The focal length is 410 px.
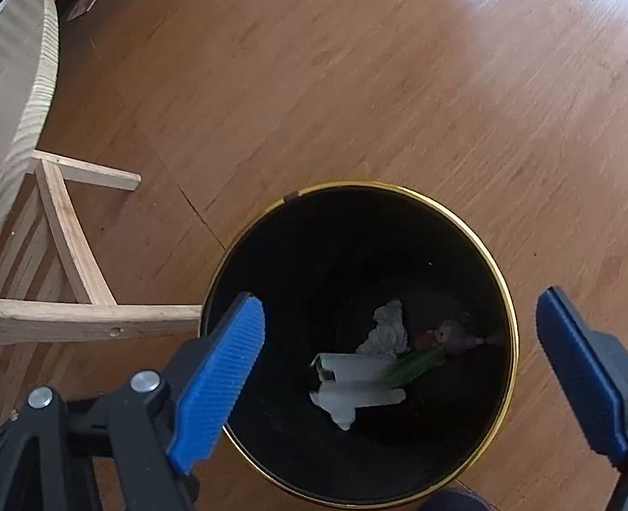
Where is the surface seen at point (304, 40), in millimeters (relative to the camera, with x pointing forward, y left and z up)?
(708, 33, 407)

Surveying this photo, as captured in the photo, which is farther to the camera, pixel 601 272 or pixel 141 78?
pixel 141 78

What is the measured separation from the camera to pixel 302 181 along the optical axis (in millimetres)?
632

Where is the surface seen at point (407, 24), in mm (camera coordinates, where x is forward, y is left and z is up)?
(624, -152, 405)

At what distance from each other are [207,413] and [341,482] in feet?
0.878

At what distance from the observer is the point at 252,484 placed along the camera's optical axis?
567mm

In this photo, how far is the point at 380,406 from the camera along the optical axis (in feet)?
1.591

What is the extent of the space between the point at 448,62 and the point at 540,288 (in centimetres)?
38.4

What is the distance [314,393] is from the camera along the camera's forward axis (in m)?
0.456

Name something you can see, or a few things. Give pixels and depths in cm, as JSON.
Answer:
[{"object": "glossy wooden floor", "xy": [532, 55], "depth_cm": 52.0}, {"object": "green scrap", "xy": [423, 361], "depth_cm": 45.8}]

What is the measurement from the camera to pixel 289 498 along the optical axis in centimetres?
54.0

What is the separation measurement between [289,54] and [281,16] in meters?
0.122

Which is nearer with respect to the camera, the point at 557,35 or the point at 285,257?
the point at 285,257

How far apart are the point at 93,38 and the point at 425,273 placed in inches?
52.98

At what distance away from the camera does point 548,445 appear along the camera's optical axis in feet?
1.365

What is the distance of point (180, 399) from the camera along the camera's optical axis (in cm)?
8.0

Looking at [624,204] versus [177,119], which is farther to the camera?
[177,119]

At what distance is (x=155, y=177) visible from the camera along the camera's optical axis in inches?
30.64
